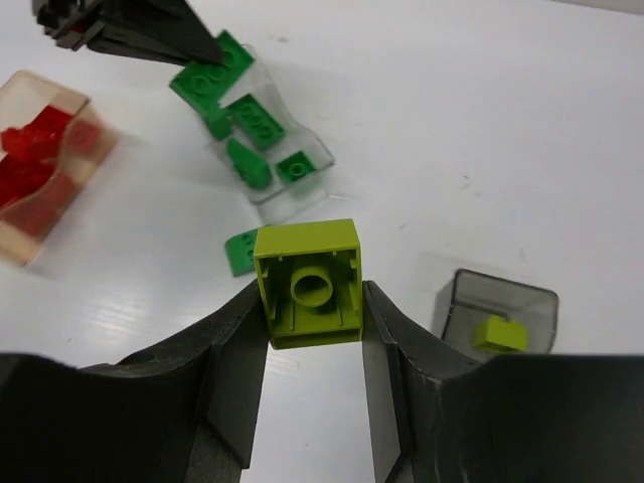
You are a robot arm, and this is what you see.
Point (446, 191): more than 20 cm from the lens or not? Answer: Yes
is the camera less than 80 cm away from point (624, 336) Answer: Yes
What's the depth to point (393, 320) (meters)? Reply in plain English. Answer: From where the picture was taken, point (393, 320) is about 0.101 m away.
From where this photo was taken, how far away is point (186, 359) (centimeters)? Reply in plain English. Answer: The camera is separated from point (186, 359) by 7.5 cm.
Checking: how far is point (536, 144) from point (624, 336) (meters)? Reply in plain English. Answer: The vector from point (536, 144) to point (624, 336) has a length of 0.207 m.
